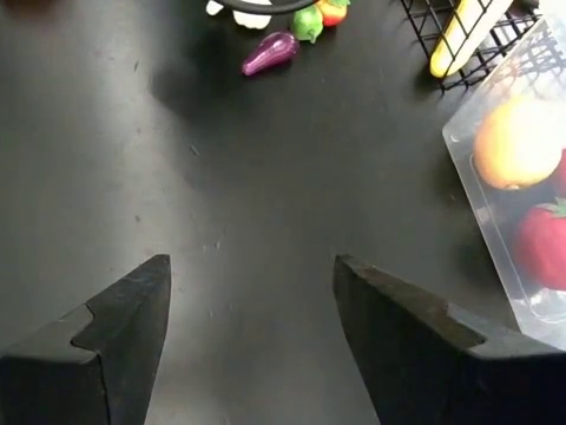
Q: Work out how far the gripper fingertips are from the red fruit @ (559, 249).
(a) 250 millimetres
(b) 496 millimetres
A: a
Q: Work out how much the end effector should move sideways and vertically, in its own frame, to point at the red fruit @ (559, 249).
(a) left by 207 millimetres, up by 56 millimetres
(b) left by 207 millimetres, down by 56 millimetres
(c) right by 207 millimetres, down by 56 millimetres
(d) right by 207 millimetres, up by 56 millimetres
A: c
